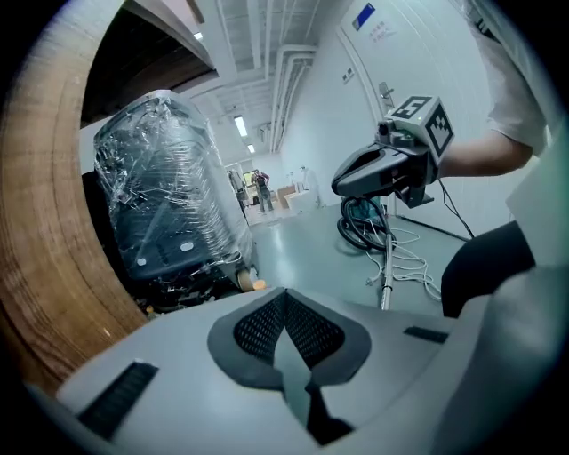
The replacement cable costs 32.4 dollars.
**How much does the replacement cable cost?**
The replacement cable costs 32.4 dollars.

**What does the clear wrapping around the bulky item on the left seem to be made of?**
Thin plastic film

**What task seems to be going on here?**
Using handheld grippers, perhaps to record a demonstration

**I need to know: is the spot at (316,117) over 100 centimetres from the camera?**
Yes.

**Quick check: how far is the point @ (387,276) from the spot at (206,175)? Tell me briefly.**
Estimated: 90 centimetres.

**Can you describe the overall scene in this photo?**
A fisheye view from a gripper camera looks down a bright corridor with white walls and a grey floor. On the left is a bulky item covered in clear plastic wrap, and on the right someone's arm is beside a handheld gripper device with black-and-white markers. Pipes run along the ceiling, and boxes and a person can be seen further back.

